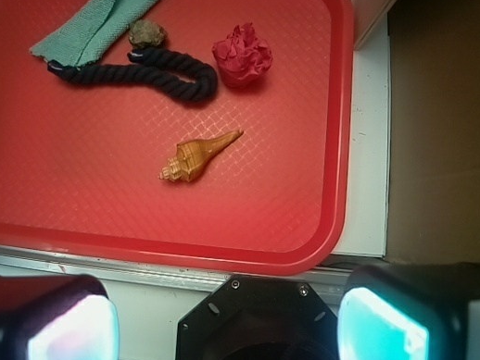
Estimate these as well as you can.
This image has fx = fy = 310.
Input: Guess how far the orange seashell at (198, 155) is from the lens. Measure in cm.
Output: 27.3 cm.
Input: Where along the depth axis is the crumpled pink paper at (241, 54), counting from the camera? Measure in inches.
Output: 10.2 in.
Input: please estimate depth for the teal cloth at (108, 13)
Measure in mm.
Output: 304 mm.
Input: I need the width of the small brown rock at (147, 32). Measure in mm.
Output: 33 mm.
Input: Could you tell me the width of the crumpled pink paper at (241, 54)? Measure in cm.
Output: 4.5 cm.
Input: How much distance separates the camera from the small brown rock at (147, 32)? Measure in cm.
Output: 28.3 cm.
